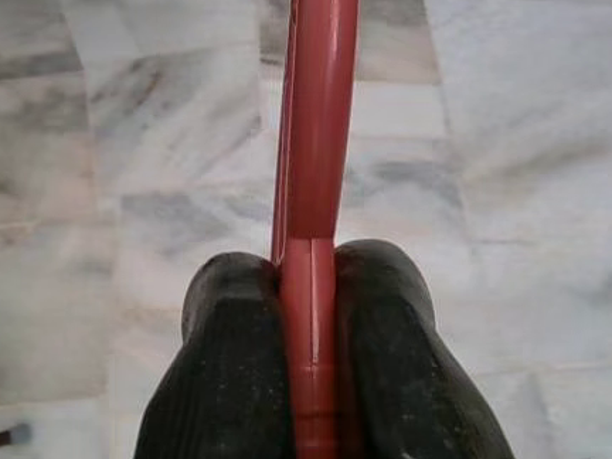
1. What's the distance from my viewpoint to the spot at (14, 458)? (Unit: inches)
Somewhere near 29.8 in.
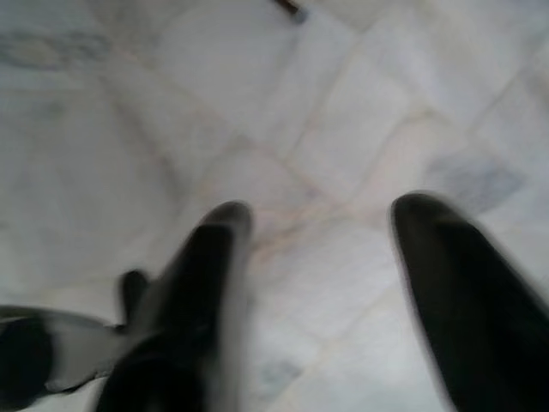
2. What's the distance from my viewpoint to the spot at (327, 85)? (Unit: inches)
Somewhere near 26.0 in.
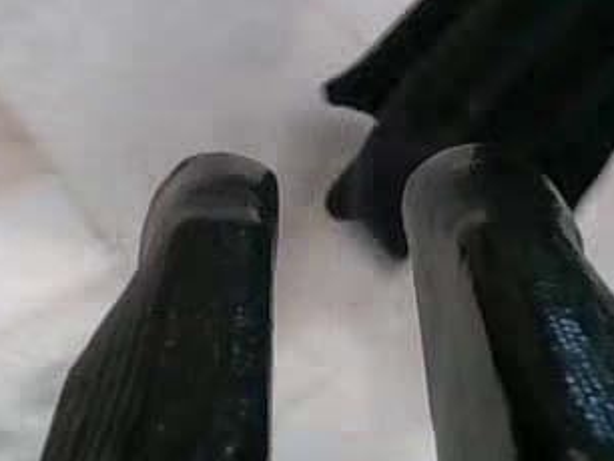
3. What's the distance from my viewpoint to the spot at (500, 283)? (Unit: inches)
Somewhere near 2.7 in.
